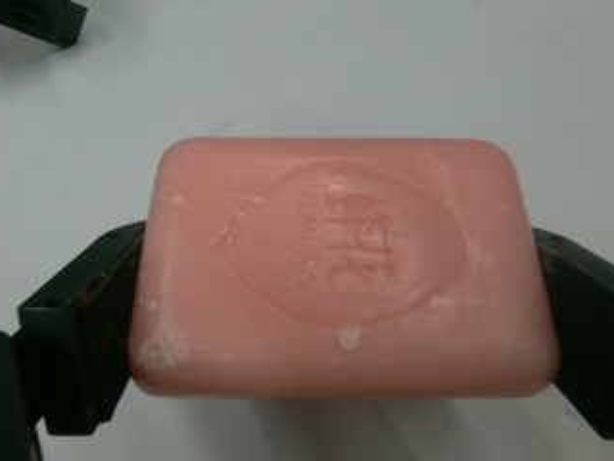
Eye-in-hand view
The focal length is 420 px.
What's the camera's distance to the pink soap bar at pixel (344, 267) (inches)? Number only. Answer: 3.0
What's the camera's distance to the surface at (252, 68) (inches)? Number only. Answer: 8.0
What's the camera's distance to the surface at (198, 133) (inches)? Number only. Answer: 7.2
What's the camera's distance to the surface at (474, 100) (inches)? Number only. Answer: 7.3
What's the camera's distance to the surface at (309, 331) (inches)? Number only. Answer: 2.8
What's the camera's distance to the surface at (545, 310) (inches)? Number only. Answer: 3.1
